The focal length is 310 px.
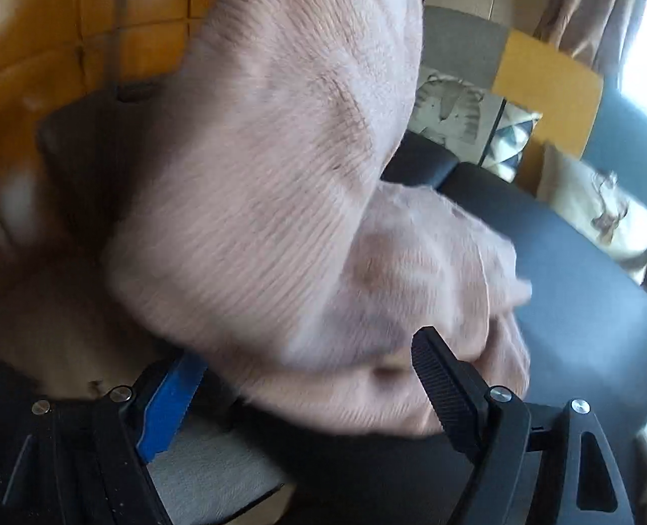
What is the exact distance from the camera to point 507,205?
0.45 meters

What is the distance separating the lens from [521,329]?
27.4 centimetres

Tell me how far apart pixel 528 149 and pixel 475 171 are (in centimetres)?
46.8

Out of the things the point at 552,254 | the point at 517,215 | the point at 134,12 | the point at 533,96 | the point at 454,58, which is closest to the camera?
the point at 552,254

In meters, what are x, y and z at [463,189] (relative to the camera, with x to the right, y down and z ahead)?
(0.231, -0.117, 0.458)

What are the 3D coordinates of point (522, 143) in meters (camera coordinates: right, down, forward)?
(0.595, -0.338, 0.721)

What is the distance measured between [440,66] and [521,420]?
1.11 meters

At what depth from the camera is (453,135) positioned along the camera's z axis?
807 millimetres

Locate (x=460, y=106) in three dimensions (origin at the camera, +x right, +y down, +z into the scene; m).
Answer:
(0.425, -0.465, 0.782)

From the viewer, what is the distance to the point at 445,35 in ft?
2.60

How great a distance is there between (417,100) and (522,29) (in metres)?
0.64

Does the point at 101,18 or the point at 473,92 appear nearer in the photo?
the point at 101,18

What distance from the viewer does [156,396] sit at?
68 millimetres

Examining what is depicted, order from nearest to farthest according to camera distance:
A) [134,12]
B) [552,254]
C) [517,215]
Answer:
[552,254] < [517,215] < [134,12]

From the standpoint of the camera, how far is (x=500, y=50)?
71.0 centimetres

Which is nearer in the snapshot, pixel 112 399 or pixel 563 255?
pixel 112 399

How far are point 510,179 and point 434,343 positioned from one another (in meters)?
0.89

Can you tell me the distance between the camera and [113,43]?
538 mm

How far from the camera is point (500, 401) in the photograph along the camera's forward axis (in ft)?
0.22

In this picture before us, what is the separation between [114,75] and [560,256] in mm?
1123

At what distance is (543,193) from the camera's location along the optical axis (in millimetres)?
736

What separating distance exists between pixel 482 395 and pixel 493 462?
2.7 centimetres
